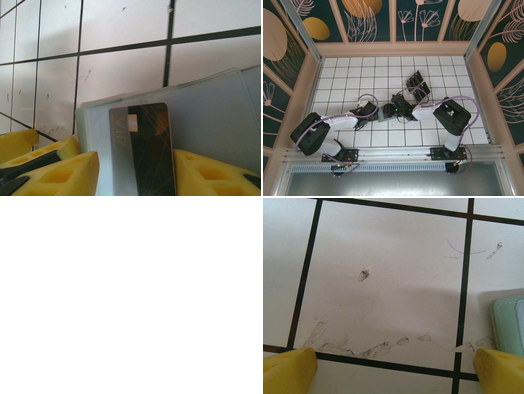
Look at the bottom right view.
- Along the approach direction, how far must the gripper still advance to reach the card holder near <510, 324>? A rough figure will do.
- The remaining forward travel before the fingers are even with the card holder near <510, 324> is 1 centimeter.
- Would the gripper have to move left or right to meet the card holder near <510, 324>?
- Compared with the jaws, the card holder near <510, 324> is off to the right.
